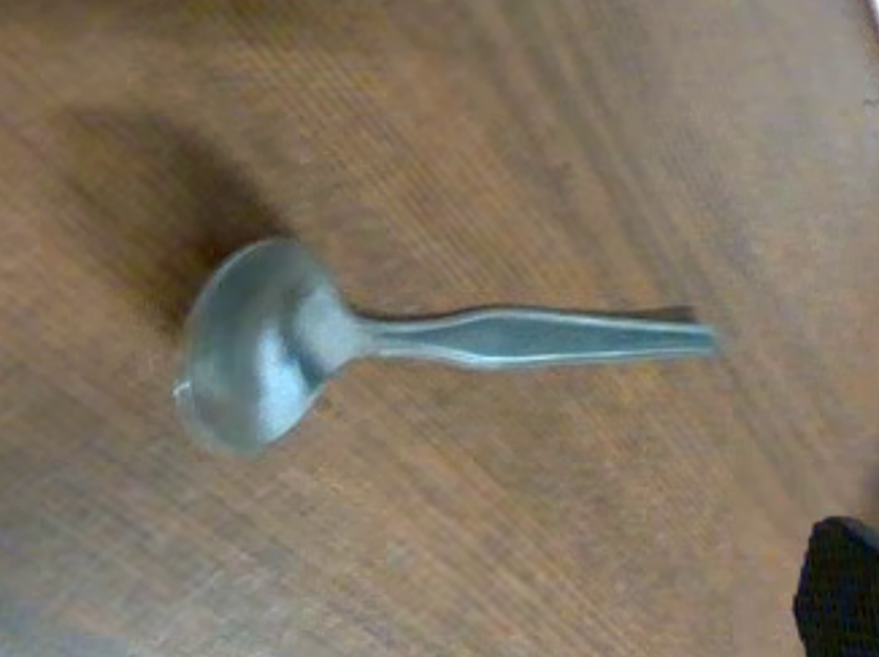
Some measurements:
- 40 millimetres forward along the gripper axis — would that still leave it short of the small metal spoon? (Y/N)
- N.
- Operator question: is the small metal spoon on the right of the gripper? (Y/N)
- N.
